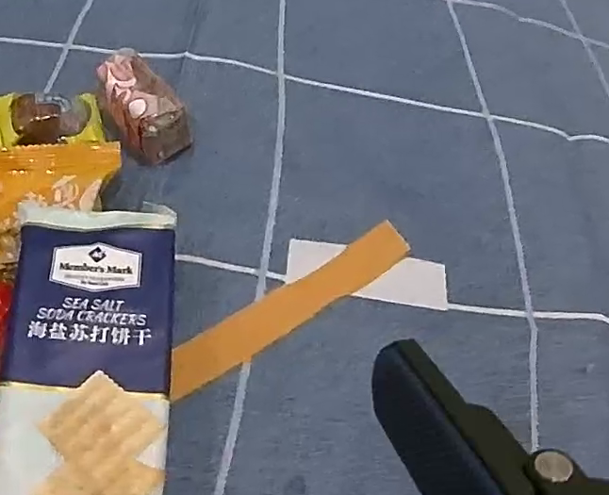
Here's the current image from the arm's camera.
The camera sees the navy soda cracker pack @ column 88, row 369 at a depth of 6 inches.
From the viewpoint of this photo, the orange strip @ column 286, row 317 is 9 inches away.
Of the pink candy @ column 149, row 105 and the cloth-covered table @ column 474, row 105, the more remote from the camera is the cloth-covered table.
